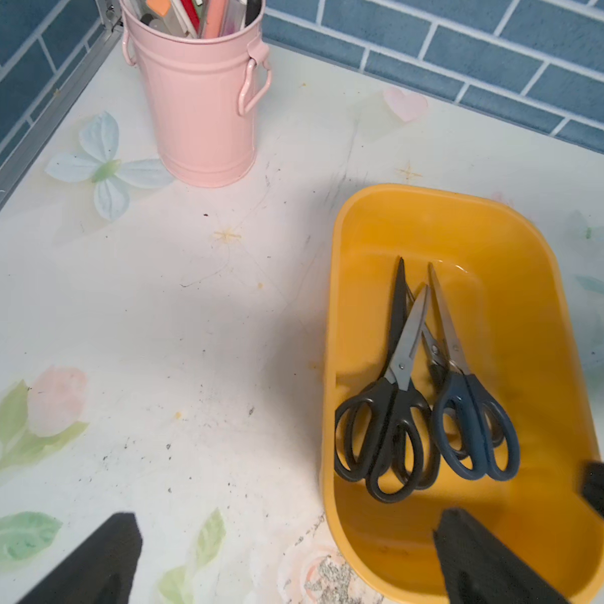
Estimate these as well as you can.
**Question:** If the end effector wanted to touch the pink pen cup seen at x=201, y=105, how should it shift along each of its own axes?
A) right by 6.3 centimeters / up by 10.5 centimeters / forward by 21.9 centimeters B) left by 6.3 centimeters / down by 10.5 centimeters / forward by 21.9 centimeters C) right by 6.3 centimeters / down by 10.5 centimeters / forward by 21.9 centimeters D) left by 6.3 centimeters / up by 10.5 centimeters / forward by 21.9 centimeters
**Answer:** D) left by 6.3 centimeters / up by 10.5 centimeters / forward by 21.9 centimeters

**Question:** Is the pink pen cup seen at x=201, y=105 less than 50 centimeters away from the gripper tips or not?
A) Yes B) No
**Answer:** A) Yes

